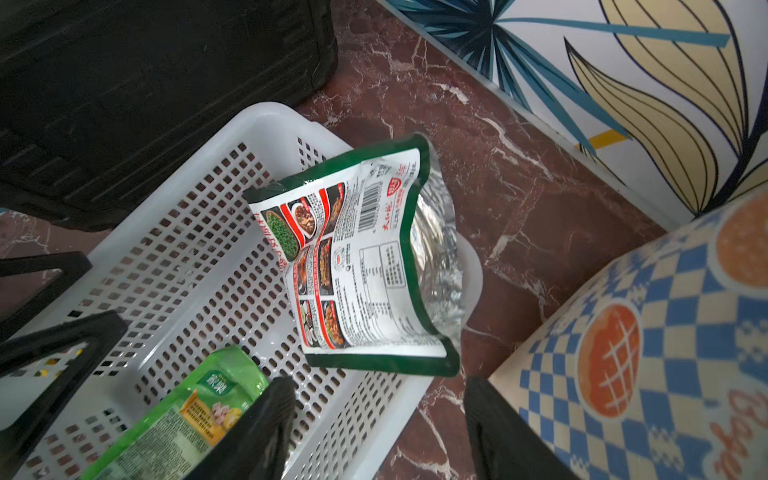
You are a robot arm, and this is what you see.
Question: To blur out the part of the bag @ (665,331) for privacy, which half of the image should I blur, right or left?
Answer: right

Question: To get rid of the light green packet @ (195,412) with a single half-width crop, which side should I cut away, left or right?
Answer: left

